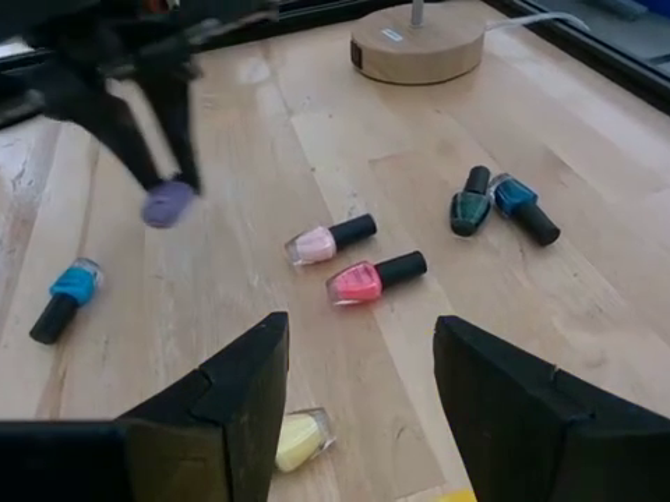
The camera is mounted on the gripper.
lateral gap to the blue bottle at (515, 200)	right by 4.9 inches
